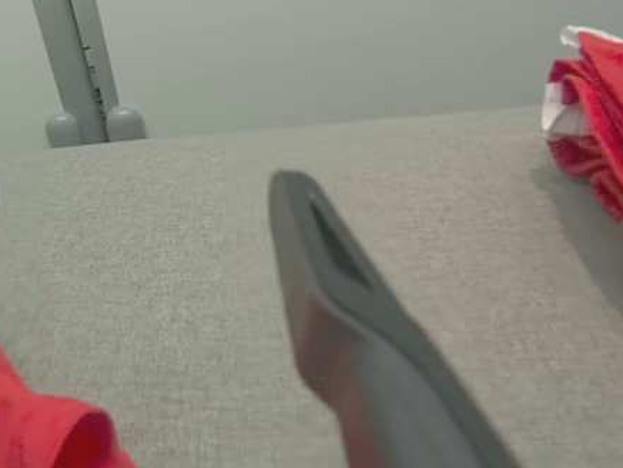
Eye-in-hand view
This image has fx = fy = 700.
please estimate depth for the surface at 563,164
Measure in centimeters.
35.3 cm

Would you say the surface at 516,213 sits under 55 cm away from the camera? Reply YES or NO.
YES

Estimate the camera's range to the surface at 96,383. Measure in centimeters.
25.6 cm

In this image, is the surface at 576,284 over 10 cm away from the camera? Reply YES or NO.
YES

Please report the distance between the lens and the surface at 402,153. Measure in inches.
15.3 in

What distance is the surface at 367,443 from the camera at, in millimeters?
77 mm

